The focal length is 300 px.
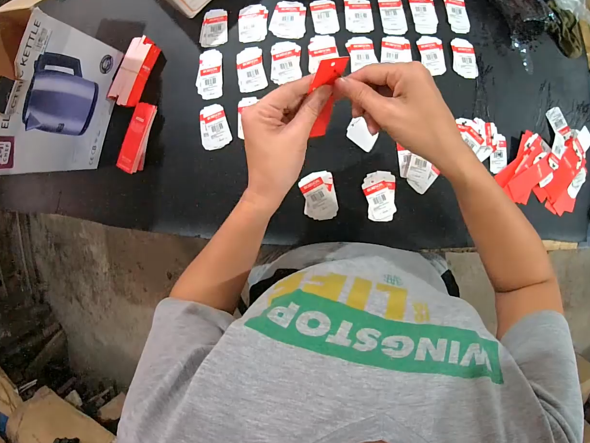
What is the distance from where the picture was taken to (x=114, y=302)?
4.775 feet

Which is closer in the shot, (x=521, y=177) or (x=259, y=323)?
(x=259, y=323)

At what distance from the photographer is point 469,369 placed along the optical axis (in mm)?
184

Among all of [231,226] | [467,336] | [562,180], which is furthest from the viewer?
[562,180]

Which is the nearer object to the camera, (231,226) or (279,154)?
(279,154)

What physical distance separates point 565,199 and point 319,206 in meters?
0.429

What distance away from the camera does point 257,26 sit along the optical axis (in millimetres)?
360

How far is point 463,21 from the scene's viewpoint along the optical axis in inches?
12.34

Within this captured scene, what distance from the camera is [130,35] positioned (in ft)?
1.279

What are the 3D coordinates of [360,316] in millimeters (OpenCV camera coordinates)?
(54, 82, 239)

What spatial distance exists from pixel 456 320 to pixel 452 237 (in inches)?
7.53

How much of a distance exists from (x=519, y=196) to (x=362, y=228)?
0.260 metres

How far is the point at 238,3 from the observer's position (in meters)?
0.354

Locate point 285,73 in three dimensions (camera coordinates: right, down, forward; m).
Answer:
(-0.014, -0.201, 0.368)

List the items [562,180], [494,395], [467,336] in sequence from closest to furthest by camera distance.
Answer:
[494,395]
[467,336]
[562,180]

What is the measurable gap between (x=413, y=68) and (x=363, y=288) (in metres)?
0.197

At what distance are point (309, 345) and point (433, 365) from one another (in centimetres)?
9.9

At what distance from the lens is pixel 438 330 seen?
0.223 metres

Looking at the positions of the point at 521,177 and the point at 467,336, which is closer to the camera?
the point at 467,336

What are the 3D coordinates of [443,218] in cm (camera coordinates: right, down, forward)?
(21.3, 0.0, 38.6)

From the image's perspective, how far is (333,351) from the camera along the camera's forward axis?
21.0 centimetres

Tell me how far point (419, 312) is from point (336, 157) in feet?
0.750

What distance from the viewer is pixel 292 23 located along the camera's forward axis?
0.354 metres
